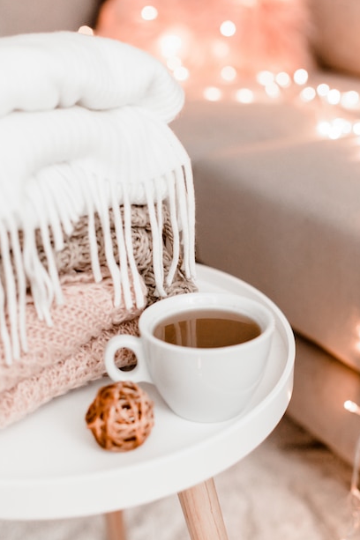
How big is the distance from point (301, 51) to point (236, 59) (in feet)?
0.45

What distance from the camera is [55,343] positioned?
427 mm

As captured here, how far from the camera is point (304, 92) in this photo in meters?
1.14

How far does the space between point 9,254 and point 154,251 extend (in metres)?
0.13

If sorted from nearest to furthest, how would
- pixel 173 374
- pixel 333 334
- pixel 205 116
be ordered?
pixel 173 374
pixel 333 334
pixel 205 116

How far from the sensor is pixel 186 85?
1.19 m

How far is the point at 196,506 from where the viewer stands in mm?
489

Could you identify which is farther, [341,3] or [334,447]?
[341,3]

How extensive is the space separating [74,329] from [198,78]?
908 millimetres

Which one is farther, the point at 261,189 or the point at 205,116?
the point at 205,116

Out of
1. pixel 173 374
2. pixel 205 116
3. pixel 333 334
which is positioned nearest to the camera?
pixel 173 374

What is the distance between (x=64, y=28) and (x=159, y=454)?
1.08m

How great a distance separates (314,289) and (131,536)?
0.39m

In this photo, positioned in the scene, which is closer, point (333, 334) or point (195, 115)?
point (333, 334)

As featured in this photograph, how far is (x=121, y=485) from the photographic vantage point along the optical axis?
358 mm

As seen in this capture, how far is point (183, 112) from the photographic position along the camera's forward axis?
41.6 inches

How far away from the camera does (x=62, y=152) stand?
16.5 inches

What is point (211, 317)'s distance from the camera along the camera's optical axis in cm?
45

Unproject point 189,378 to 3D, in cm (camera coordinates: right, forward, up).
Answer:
(1, 40, -7)

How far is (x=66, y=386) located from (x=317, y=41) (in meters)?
1.07

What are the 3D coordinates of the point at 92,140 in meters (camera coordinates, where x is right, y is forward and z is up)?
(-0.06, 0.43, 0.09)

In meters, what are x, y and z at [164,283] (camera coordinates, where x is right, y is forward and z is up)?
(-0.01, 0.51, -0.01)

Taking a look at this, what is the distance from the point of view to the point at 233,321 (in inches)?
17.6
